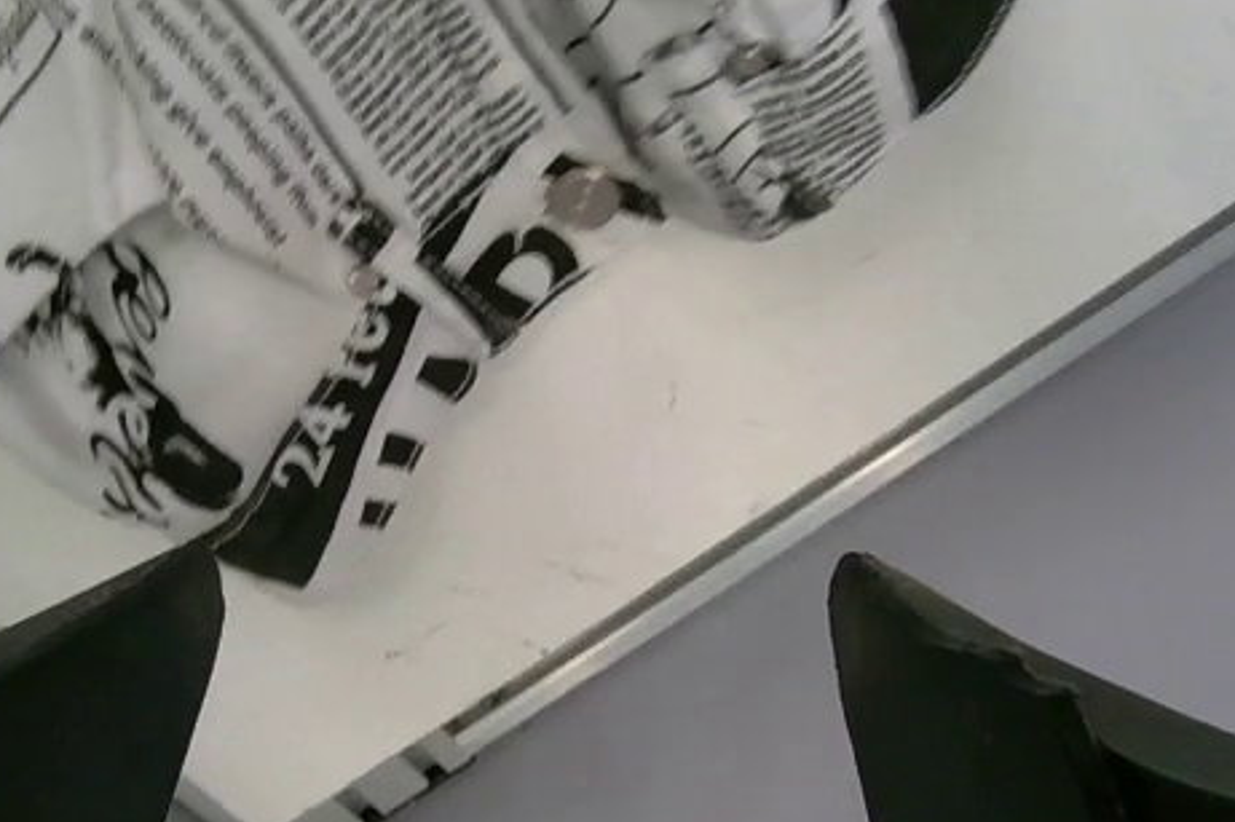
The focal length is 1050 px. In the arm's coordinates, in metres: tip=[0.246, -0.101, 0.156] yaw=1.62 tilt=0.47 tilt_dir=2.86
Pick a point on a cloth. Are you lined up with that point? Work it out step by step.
Cloth: pixel (194, 124)
Spot straight below the gripper: (458, 306)
Gap right in the image ≈ -0.056 m
Gap up in the image ≈ 0.048 m
Image right, in the arm's axes = (cos(yaw), sin(yaw)) = (cos(1.62), sin(1.62)) = (-0.049, 0.999)
Image up, in the arm's axes = (-sin(yaw), cos(yaw)) = (-0.999, -0.049)
Move = gap right × image right + gap up × image up = -0.056 × (-0.049, 0.999) + 0.048 × (-0.999, -0.049) = (-0.045, -0.058) m
Goal = tip + move = (0.246, -0.101) + (-0.045, -0.058) = (0.201, -0.159) m
Length of the move = √((-0.045)² + (-0.058)²) = 0.073 m
Lined up (within 0.02 m)? 0.073 ≥ 0.02, so no
